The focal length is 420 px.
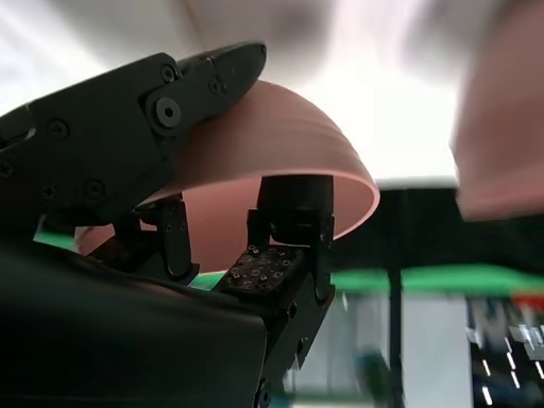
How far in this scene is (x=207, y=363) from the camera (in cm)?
7.7

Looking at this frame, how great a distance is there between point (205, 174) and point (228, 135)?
0.045 feet

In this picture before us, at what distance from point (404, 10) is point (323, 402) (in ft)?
4.492

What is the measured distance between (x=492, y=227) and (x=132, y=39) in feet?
2.709

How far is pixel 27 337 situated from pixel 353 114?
281 millimetres

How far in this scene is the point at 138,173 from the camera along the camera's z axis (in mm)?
91

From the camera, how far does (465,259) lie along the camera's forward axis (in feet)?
2.767

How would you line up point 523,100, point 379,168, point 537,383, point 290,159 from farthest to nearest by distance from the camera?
point 537,383
point 379,168
point 523,100
point 290,159

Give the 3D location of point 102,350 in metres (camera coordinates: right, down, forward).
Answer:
(-0.026, 0.022, 0.063)

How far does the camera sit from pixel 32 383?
5.8cm

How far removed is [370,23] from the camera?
20.1cm

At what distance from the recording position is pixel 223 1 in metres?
0.185

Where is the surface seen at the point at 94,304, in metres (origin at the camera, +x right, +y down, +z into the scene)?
(-0.027, 0.015, 0.064)

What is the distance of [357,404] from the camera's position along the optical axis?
5.158 ft

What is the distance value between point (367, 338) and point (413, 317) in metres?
0.292

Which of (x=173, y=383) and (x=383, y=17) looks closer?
(x=173, y=383)

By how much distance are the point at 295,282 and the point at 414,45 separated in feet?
0.521

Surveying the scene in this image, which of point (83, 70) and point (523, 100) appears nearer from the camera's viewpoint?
point (523, 100)

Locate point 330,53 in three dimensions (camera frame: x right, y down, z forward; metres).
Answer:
(0.032, -0.082, 0.228)

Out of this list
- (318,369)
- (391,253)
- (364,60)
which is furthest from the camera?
(318,369)

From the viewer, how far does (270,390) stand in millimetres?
101

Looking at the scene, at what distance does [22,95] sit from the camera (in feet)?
0.905

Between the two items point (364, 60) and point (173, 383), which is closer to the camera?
point (173, 383)
